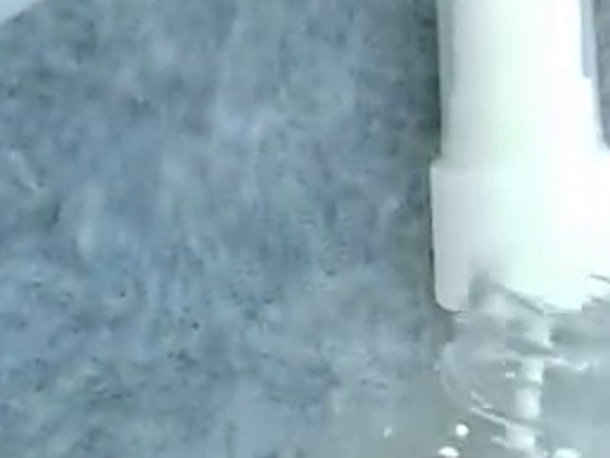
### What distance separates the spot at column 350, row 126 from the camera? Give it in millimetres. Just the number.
124

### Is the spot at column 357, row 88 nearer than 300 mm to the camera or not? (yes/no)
yes

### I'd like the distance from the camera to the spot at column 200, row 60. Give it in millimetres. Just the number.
120

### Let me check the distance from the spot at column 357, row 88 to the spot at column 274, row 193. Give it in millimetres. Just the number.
15

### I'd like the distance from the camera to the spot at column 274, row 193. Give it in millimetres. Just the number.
124

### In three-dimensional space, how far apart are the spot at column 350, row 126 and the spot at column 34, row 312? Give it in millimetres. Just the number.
42

